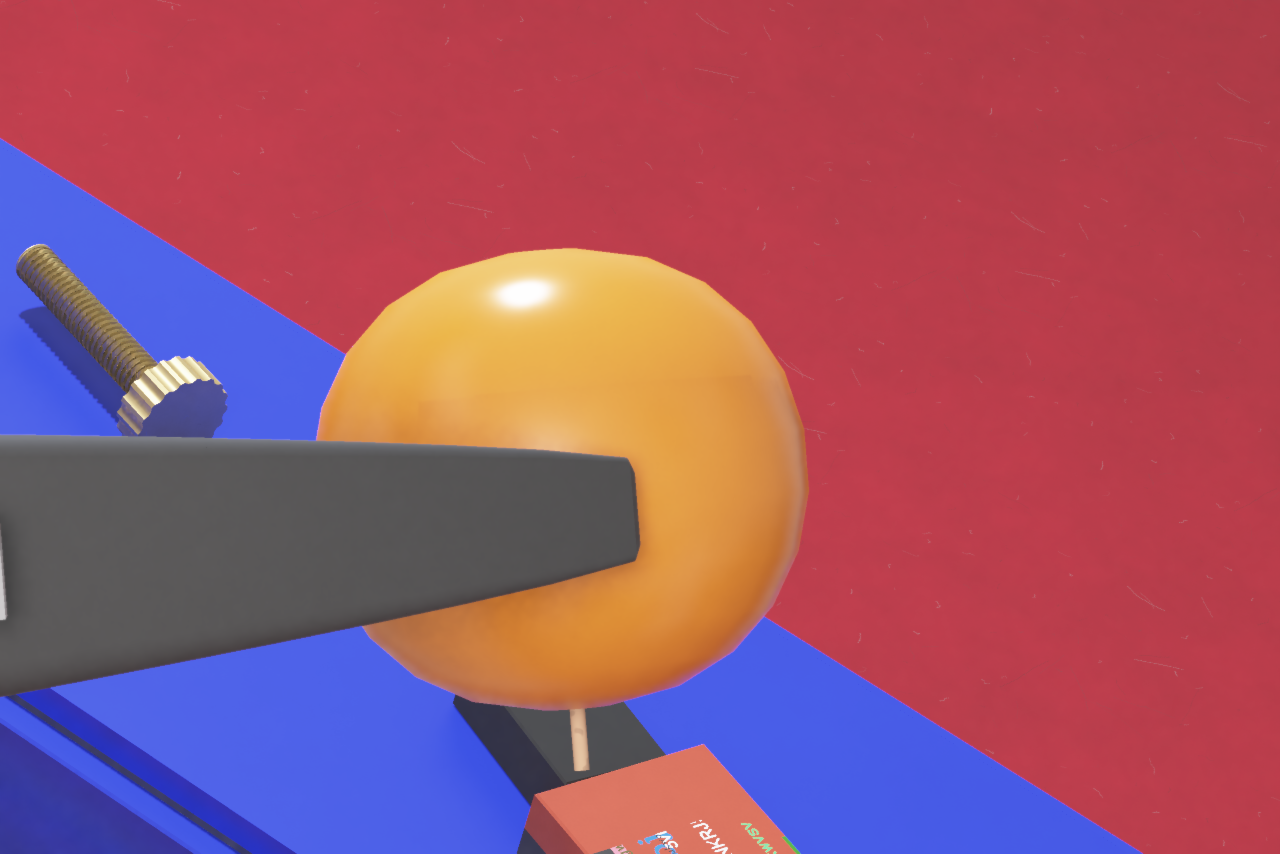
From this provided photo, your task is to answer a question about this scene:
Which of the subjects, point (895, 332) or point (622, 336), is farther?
point (895, 332)

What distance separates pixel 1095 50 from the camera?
3148mm

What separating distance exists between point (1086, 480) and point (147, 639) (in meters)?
2.11

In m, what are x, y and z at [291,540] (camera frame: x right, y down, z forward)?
(-0.050, 0.016, 0.708)

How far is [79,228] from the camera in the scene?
6.035 feet

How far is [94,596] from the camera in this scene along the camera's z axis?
68.9 centimetres

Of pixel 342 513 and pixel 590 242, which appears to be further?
pixel 590 242

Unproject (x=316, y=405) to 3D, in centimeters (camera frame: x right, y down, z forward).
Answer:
(-11.8, -0.8, 178.9)

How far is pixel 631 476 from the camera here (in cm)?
74.7

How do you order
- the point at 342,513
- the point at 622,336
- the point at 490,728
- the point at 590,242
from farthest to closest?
the point at 590,242
the point at 490,728
the point at 622,336
the point at 342,513

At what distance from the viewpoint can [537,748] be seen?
163.5 centimetres

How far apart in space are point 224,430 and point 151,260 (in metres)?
0.10

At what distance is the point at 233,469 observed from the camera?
703 millimetres

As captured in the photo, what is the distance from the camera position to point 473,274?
2.547 feet

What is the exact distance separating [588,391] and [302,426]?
1030mm

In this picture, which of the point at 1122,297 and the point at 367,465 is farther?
the point at 1122,297

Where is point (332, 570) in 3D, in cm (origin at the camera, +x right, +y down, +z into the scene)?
(-4.5, 2.1, 71.2)

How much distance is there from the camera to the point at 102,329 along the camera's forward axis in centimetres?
175.2

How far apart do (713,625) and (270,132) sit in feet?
6.90

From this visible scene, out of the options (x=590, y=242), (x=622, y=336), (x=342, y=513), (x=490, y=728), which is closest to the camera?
(x=342, y=513)

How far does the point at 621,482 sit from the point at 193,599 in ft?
0.26

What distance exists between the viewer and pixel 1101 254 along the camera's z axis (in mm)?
2963

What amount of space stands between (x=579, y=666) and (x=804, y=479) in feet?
0.17
